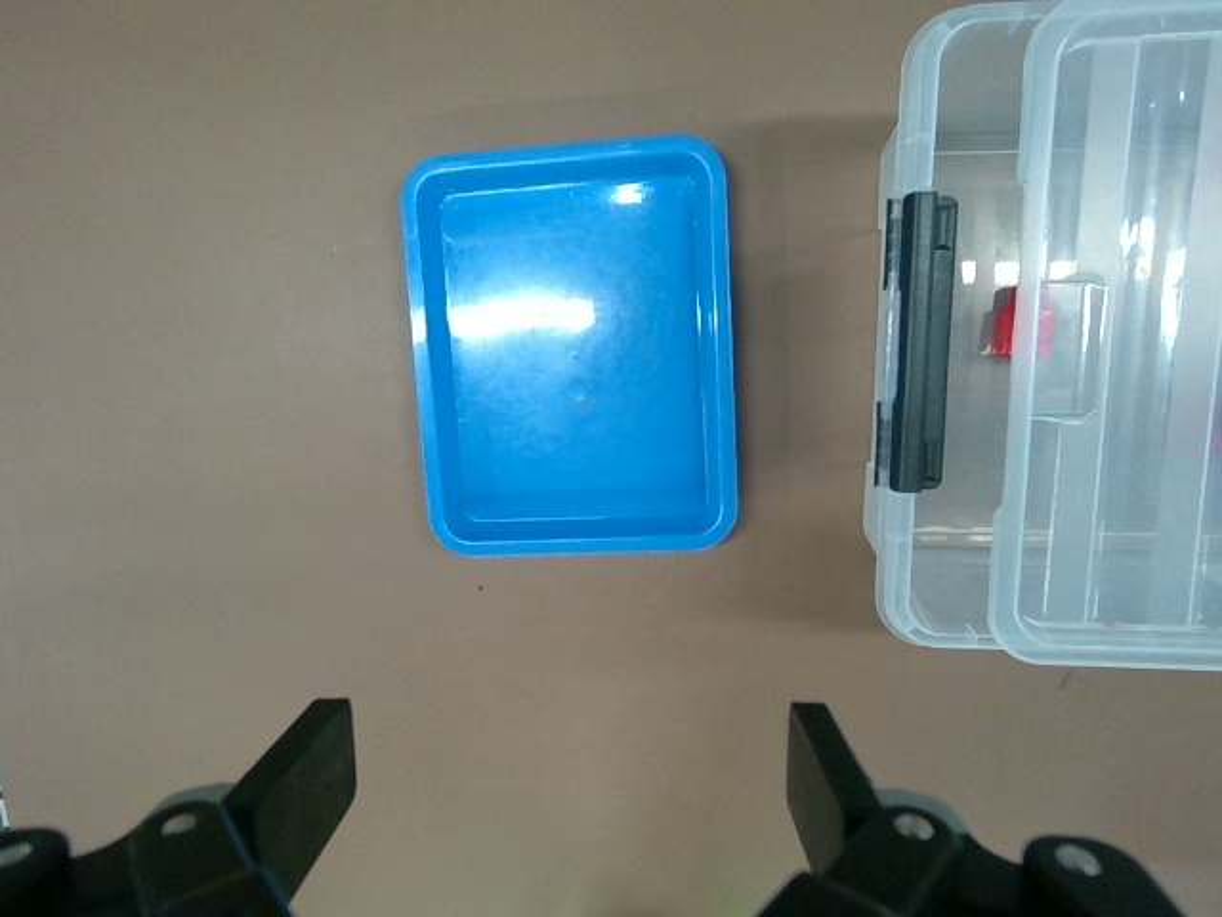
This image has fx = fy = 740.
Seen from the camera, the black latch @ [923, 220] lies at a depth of 0.432 metres.
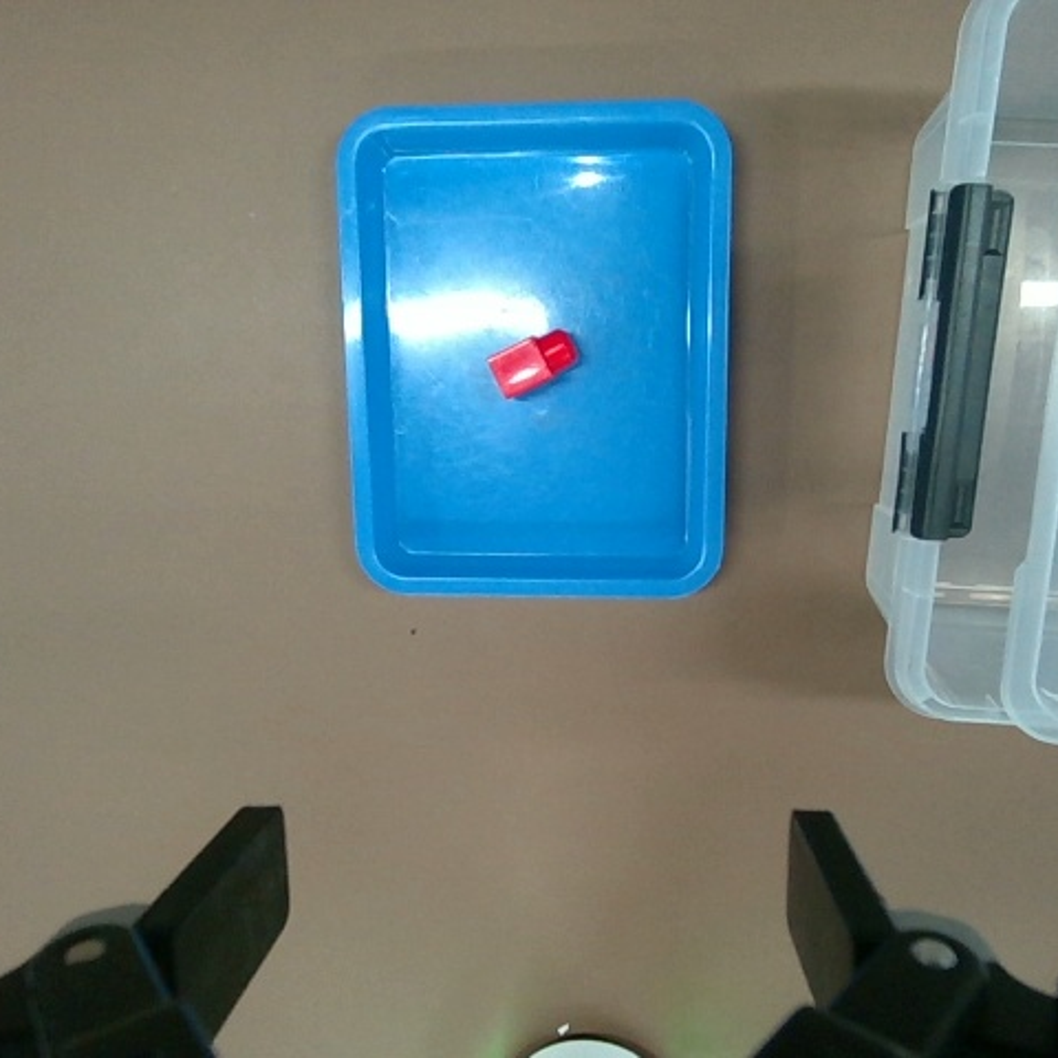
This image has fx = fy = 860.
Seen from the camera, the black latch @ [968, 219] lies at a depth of 0.419 metres.
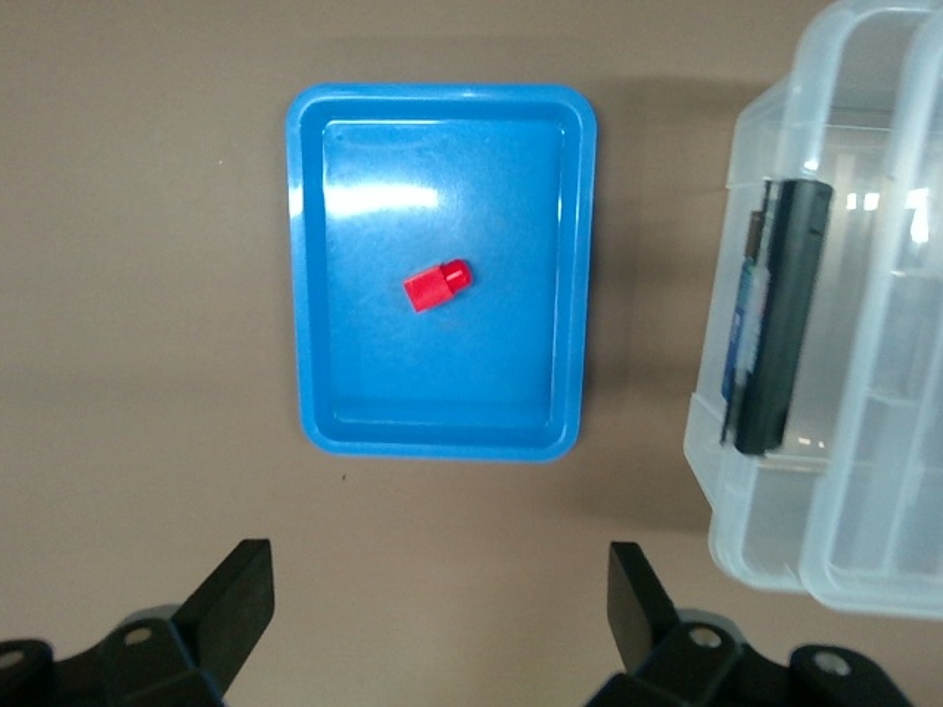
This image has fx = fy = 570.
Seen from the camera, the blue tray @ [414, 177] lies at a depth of 0.518 metres.
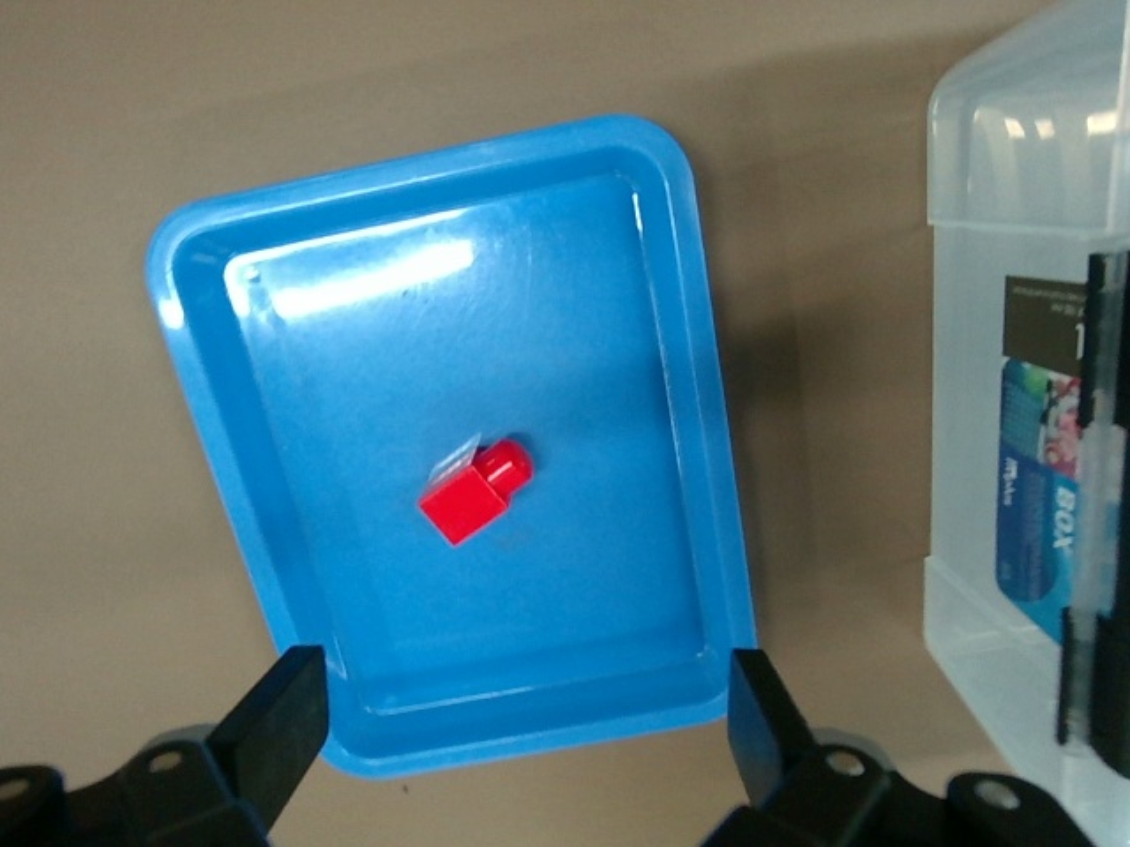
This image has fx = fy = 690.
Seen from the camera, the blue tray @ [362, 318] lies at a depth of 0.358 metres.
